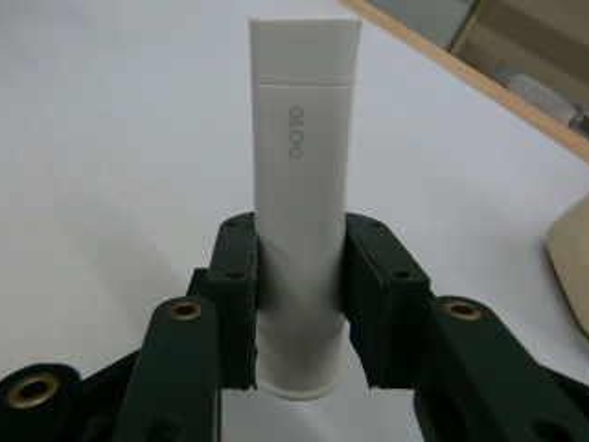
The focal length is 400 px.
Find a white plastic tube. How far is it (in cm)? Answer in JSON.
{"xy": [302, 48], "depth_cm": 7.4}
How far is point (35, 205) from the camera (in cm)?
17.1
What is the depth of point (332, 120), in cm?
7.8
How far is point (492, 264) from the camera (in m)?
0.21
